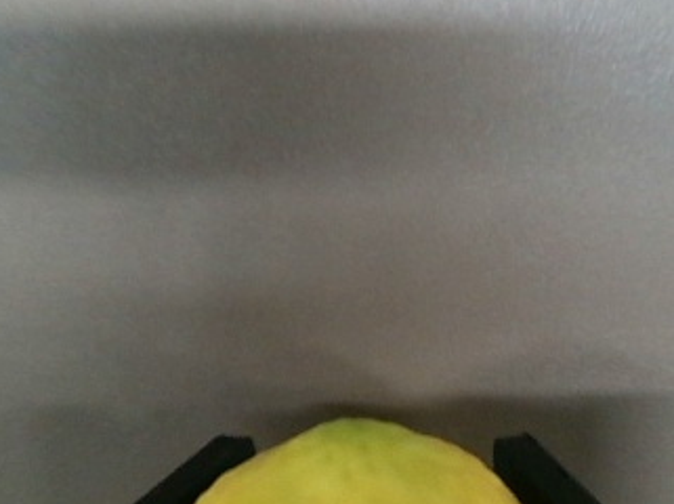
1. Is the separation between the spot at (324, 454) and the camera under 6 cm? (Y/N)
N
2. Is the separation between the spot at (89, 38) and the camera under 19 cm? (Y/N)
Y
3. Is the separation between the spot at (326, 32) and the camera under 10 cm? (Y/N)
N
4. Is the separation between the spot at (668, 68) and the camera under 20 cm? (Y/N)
Y
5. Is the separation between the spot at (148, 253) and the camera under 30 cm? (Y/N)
Y
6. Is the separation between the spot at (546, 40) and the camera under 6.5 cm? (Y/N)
N
